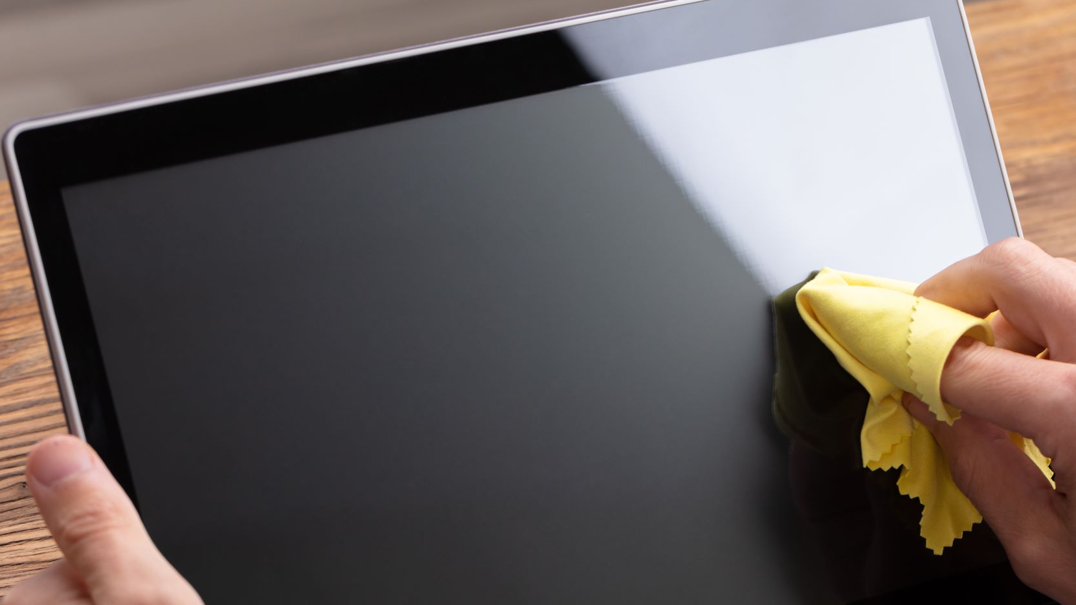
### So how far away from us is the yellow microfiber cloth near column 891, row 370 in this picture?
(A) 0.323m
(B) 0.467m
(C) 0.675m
(C) 0.675m

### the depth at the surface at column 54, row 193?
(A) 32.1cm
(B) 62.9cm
(B) 62.9cm

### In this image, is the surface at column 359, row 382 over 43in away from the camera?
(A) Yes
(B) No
(B) No

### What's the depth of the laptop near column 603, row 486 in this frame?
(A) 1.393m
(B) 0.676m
(B) 0.676m

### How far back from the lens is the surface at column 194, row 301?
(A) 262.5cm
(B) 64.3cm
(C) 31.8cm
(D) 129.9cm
(B) 64.3cm

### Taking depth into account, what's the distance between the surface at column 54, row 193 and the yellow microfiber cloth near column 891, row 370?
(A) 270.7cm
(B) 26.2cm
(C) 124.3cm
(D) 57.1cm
(B) 26.2cm

